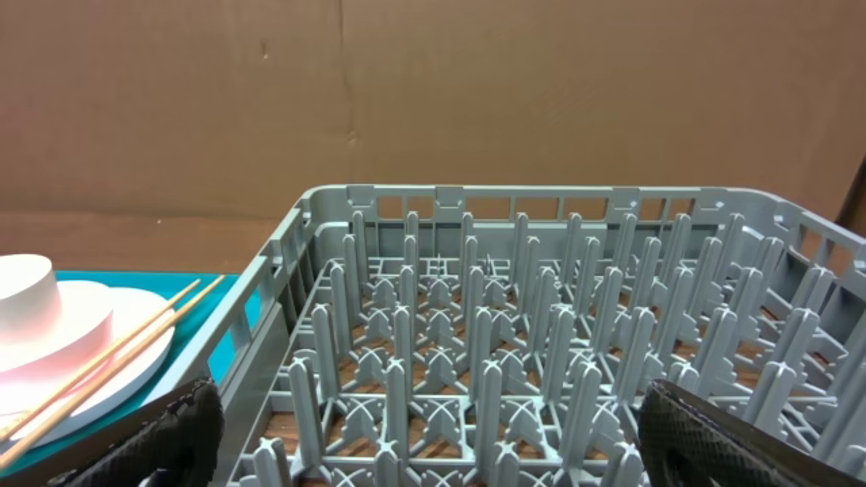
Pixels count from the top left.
Q: How far apart are the fingertips and the round pale pink plate at (137, 303)?
A: 0.404 m.
Q: What forward distance along the tool axis separates the fingertips from the dish rack at (504, 290)?
A: 0.292 m.
Q: Does the dish rack at (504, 290) lie on the left-hand or right-hand side of the gripper?
A: Right.
